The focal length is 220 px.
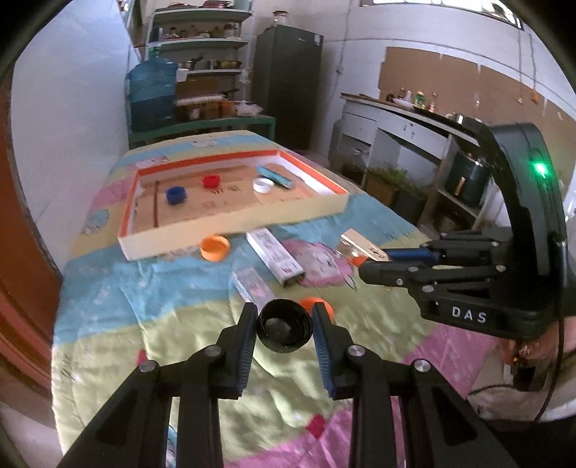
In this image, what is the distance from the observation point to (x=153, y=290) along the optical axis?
176 millimetres

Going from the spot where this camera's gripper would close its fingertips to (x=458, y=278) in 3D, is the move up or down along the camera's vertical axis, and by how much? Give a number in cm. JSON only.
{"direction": "up", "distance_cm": 1.9}

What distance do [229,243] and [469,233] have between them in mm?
233

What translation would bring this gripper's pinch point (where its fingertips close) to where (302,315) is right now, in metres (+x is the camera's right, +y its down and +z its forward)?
(0.010, 0.001, -0.010)

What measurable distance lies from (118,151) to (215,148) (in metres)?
0.390

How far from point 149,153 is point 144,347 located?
60.6 cm

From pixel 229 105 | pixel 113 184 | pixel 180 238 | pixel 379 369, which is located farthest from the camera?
pixel 229 105

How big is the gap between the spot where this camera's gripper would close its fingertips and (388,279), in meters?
0.077

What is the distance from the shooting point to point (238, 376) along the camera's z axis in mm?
70

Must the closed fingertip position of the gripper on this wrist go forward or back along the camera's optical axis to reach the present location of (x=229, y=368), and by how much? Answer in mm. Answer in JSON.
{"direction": "back", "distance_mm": 58}

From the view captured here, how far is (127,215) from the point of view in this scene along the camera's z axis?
0.224 meters

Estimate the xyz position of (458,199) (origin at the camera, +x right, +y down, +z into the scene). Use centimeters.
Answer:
(98.7, -29.4, 94.9)

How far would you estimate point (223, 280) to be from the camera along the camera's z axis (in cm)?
19.8

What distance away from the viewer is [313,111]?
2.084 metres

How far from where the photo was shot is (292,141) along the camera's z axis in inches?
87.24

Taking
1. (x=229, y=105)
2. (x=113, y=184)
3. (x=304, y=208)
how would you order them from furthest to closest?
(x=229, y=105), (x=113, y=184), (x=304, y=208)

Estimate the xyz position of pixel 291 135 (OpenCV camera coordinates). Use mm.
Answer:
(67, -1254, 2158)

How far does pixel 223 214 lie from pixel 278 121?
217.2 centimetres

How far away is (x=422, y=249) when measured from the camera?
0.151 meters

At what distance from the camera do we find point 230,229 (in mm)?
240

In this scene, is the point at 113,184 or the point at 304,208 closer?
the point at 304,208

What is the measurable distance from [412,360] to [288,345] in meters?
0.117

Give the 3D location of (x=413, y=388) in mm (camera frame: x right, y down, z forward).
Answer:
(45, 48, 57)

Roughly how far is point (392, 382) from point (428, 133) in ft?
4.276

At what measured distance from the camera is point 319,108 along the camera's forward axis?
2.112 m

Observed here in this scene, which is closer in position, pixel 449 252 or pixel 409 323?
pixel 449 252
